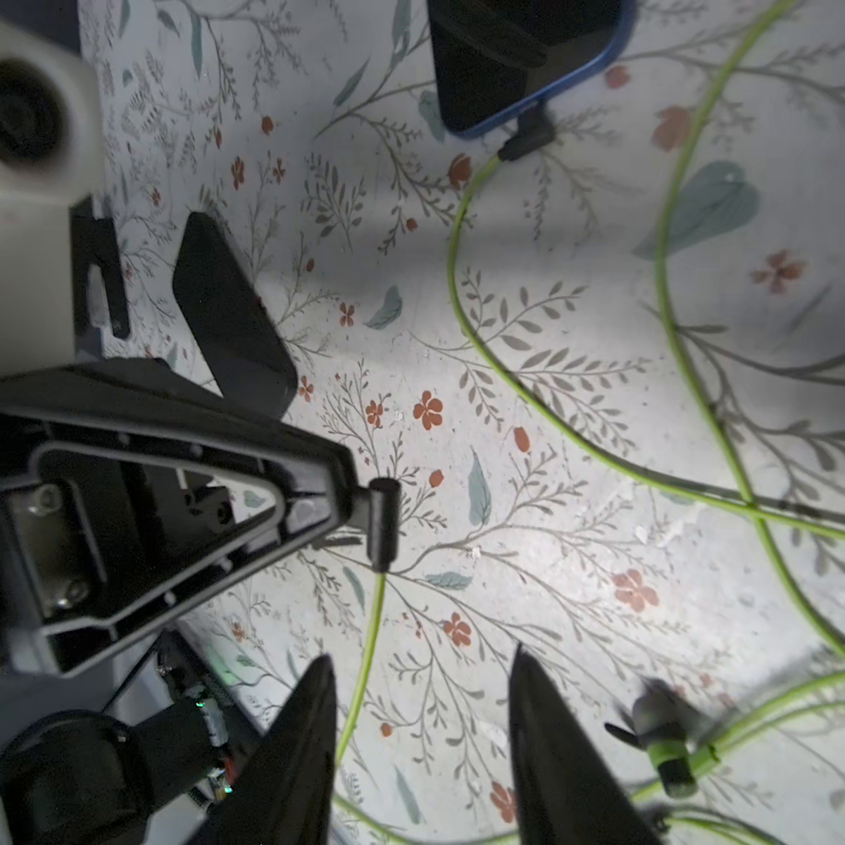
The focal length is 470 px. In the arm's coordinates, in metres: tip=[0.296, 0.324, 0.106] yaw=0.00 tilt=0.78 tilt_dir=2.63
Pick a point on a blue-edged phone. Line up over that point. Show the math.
Blue-edged phone: pixel (513, 51)
Where the gripper would land: (607, 546)
Gap right in the picture: about -0.033 m
Gap up in the picture: about 0.158 m
Picture right, in the arm's axes = (cos(yaw), sin(yaw)) = (cos(0.00), sin(0.00)) = (1.000, 0.000)
Picture up, in the arm's axes = (-sin(yaw), cos(yaw)) = (0.000, 1.000)
Move = gap right * picture right + gap up * picture up = -0.033 * (1.000, 0.000) + 0.158 * (0.000, 1.000) = (-0.033, 0.158) m
Target = tip + move = (0.296, 0.324) + (-0.033, 0.158) = (0.263, 0.482) m
Distance to move = sqrt((-0.033)^2 + 0.158^2) = 0.161 m
Lined up before moving (within 0.02 m)? 0.161 >= 0.02, so no
